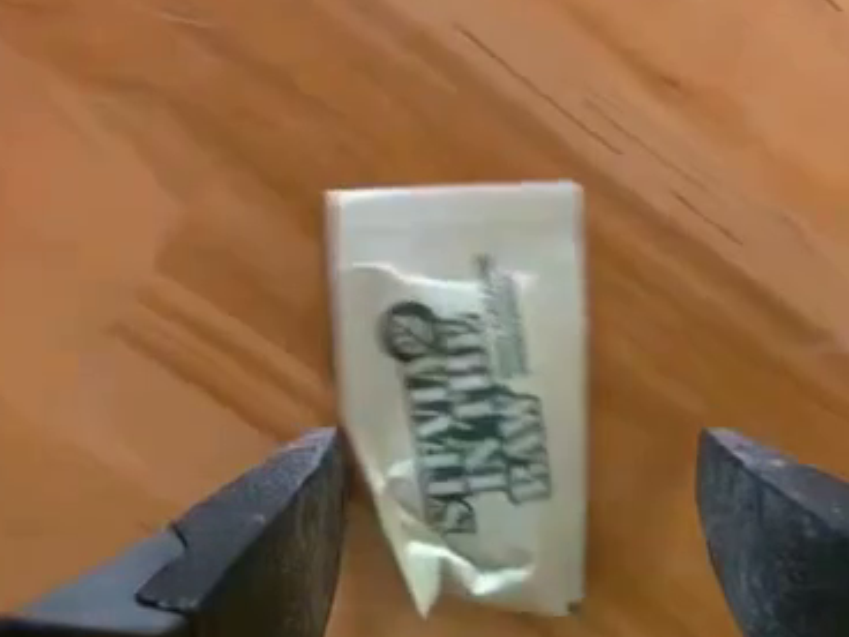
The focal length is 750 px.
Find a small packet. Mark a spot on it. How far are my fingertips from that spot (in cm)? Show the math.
Where the fingertips would meet: at (532, 457), depth ≈ 10.9 cm
Small packet: at (455, 257), depth ≈ 10.6 cm
Ahead = object depth - fingertip depth = 10.6 - 10.9 = -0.3 cm
Right of the fingertips ≈ -1.1 cm
Down from the fingertips ≈ -2.9 cm
Straight-line distance = √(ahead² + right² + down²) = √((-0.3)² + (-1.1)² + (-2.9)²) = 3.1 cm
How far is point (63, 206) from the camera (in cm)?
10.6
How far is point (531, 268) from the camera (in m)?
0.11
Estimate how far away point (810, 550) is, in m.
0.08
